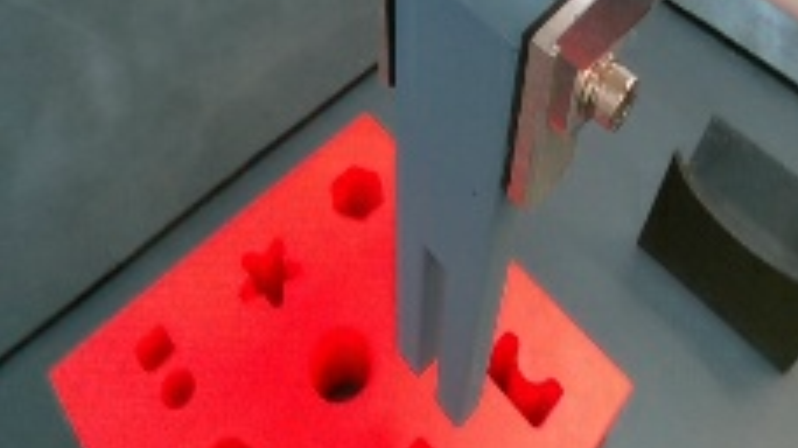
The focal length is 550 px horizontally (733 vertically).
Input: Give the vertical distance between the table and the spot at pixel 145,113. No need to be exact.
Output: 2in.
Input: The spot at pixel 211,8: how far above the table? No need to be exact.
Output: 3in.
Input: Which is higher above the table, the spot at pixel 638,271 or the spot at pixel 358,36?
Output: The spot at pixel 358,36.
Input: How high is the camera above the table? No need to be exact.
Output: 13in.
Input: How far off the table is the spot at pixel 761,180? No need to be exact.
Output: 1in.
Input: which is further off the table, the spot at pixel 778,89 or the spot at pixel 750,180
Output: The spot at pixel 750,180.
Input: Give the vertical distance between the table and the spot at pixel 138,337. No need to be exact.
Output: 2in.
